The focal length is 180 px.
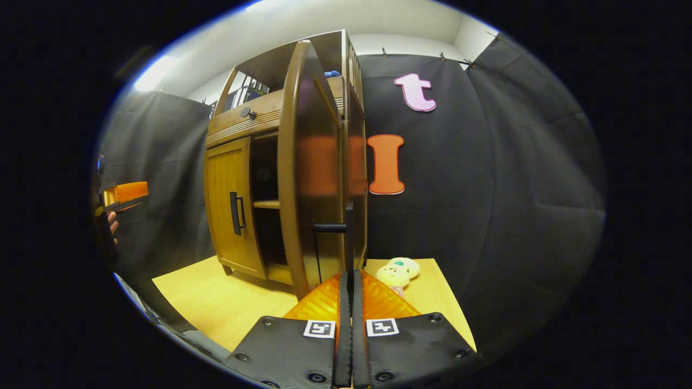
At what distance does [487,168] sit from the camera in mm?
632

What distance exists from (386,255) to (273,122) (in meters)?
0.82

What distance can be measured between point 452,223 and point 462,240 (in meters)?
0.12

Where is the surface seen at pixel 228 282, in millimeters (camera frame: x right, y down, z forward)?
(-498, 398, 516)

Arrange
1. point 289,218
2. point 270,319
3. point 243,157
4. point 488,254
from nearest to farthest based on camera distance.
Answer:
point 270,319, point 289,218, point 243,157, point 488,254

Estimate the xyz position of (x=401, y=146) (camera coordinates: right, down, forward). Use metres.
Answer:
(0.259, -0.279, 0.754)

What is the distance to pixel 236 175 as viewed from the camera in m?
0.45

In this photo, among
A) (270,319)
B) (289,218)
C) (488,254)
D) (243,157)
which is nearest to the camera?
(270,319)

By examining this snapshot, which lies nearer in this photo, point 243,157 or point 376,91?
point 243,157

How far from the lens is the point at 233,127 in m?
0.44

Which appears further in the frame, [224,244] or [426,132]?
[426,132]

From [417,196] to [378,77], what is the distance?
77.1 cm

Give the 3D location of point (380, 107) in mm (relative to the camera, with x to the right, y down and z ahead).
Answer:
(170, -517, 745)

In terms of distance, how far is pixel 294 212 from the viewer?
0.351ft

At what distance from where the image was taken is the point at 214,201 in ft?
1.60

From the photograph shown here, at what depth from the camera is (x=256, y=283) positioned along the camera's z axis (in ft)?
1.81

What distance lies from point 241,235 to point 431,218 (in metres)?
0.80

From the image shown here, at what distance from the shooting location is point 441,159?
2.341 ft

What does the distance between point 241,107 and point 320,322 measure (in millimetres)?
665

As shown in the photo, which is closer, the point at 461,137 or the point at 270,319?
the point at 270,319

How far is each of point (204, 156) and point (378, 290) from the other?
73.1cm

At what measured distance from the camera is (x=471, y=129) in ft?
2.10

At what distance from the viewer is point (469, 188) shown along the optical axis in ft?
2.23
